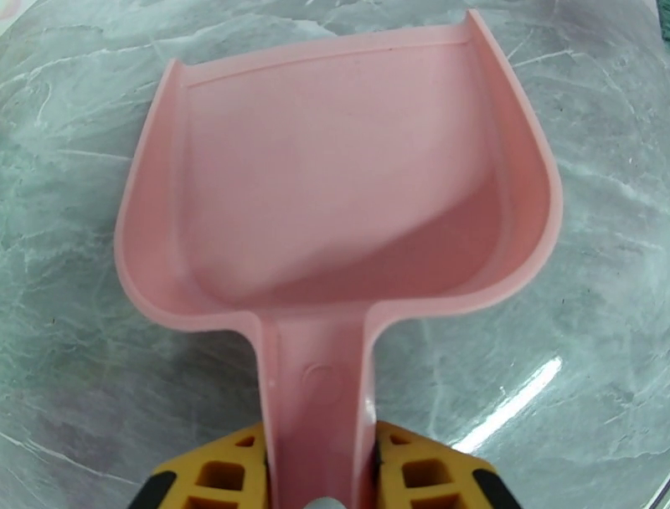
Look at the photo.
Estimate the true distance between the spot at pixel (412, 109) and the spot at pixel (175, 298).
119 millimeters or so.

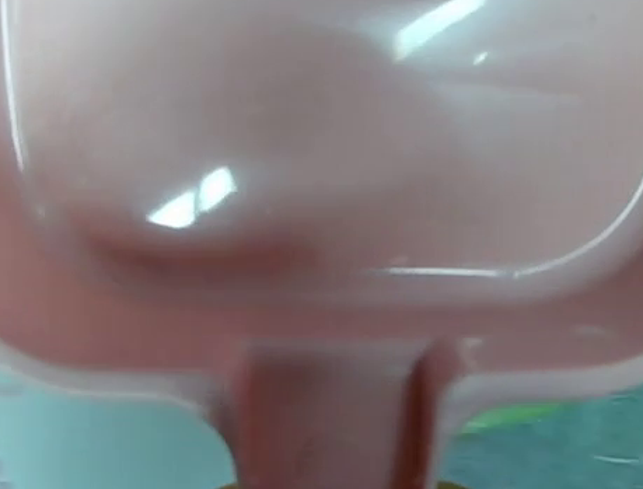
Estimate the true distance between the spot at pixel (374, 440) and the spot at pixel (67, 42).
78 millimeters or so.

